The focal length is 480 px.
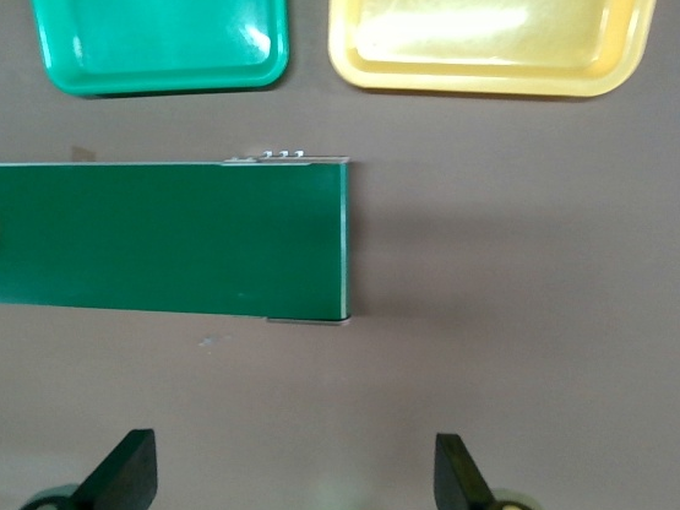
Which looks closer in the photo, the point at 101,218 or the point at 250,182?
the point at 250,182

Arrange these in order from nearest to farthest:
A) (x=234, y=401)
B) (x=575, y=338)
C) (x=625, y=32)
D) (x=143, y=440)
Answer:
1. (x=143, y=440)
2. (x=625, y=32)
3. (x=575, y=338)
4. (x=234, y=401)

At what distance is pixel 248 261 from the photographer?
1.504 ft

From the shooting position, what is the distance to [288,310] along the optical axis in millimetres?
467

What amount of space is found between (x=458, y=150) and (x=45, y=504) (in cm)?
44.0

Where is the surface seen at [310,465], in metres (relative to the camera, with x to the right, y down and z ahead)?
(-0.038, 0.272, 0.603)

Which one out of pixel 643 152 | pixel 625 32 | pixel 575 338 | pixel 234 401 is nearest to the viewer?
pixel 625 32

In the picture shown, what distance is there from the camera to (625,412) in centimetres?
52.3

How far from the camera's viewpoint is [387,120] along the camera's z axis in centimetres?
47.2

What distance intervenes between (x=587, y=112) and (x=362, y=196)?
225mm

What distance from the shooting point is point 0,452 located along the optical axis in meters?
0.675

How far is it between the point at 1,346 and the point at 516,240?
66.2 cm

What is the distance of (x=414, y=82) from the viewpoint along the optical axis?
0.434m

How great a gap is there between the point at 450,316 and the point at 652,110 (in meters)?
0.271

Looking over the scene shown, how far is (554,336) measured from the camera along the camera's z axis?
51.0 centimetres

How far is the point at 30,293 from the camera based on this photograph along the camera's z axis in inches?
19.74

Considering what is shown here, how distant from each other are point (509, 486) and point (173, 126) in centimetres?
57.2

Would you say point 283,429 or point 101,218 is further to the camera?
point 283,429

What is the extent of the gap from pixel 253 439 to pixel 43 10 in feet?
1.744

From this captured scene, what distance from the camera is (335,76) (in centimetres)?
46.7

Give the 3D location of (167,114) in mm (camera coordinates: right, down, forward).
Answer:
(-183, -148, 501)

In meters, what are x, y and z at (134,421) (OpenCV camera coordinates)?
(-0.278, 0.224, 0.623)

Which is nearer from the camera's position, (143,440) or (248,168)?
(143,440)
